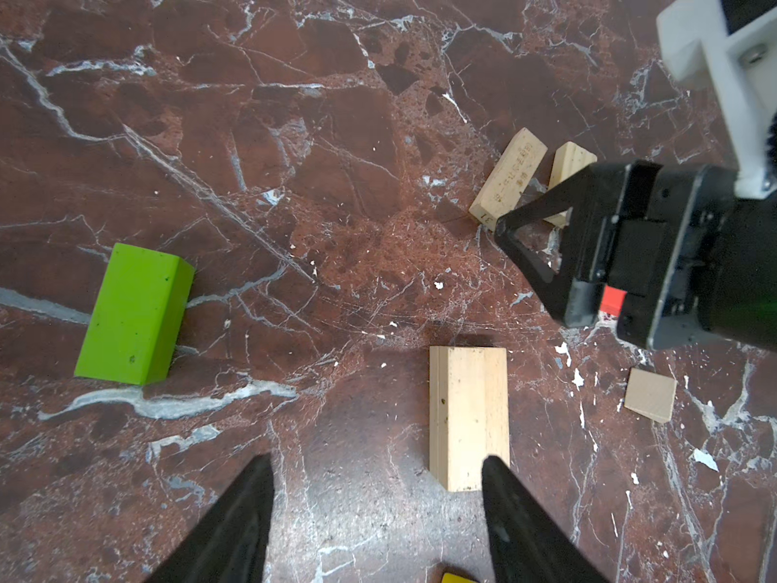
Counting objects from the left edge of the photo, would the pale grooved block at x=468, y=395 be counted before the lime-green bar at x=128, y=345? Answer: no
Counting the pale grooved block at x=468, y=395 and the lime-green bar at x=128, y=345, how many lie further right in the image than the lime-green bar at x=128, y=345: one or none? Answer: one
